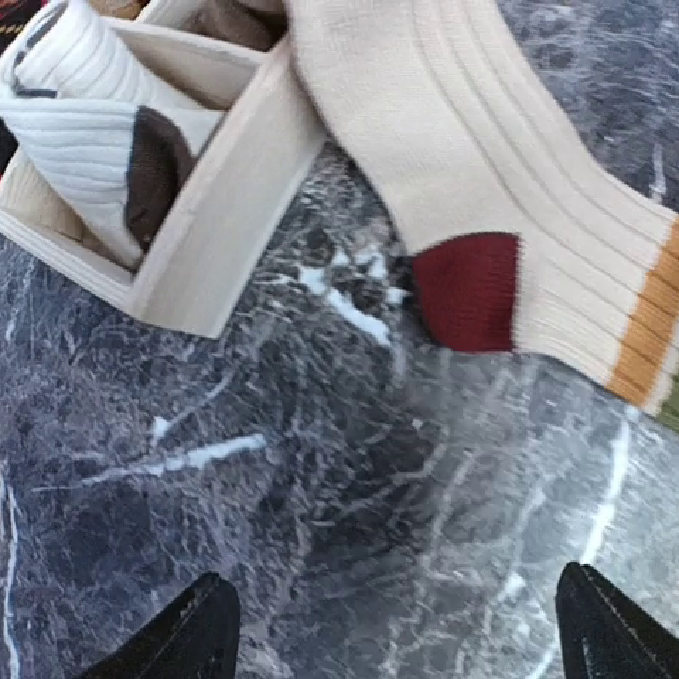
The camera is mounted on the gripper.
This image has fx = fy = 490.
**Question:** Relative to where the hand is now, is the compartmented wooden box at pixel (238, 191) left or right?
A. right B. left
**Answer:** B. left

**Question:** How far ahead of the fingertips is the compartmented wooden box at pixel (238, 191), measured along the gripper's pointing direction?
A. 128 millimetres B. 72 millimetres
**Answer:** B. 72 millimetres

